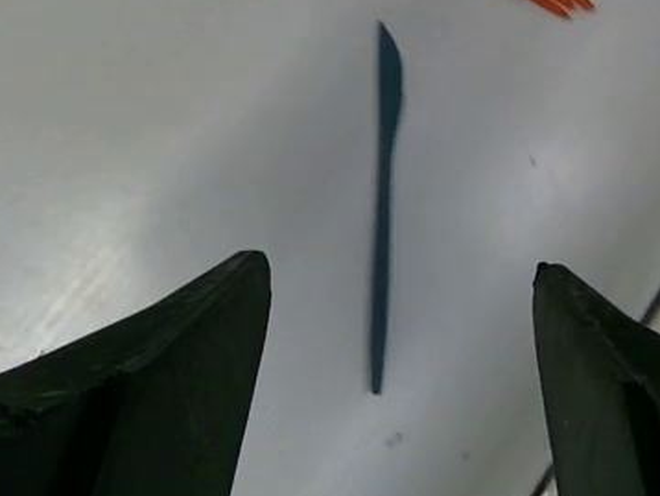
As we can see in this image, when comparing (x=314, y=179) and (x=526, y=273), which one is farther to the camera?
(x=526, y=273)

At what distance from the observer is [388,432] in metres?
0.376

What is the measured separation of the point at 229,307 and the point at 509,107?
11.58 inches

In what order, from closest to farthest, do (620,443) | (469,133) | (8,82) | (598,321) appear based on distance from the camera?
(620,443) < (598,321) < (8,82) < (469,133)

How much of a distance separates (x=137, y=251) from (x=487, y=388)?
191 mm

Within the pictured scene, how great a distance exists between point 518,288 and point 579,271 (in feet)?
0.127

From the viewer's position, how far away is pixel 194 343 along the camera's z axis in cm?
10.8

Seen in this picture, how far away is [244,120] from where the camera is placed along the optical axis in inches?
14.02

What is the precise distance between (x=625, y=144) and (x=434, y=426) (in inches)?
7.54

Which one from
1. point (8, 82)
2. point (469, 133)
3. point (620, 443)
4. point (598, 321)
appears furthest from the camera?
point (469, 133)

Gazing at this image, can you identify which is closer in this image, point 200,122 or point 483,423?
point 200,122

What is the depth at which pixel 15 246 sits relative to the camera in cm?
33.9

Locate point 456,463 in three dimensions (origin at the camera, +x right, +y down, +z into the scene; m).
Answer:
(0.067, 0.113, 0.384)

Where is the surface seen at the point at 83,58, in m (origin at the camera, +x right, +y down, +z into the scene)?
(-0.112, -0.087, 0.341)

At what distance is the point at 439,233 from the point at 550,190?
0.069 m

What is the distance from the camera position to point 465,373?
0.383 metres

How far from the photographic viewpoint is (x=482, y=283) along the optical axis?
1.257 feet

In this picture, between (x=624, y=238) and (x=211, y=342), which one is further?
(x=624, y=238)

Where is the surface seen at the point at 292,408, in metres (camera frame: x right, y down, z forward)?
(-0.017, 0.078, 0.366)

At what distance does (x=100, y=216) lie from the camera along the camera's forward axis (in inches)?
13.61

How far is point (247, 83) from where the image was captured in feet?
1.167

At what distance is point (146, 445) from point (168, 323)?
20mm

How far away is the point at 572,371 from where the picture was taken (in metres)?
0.102
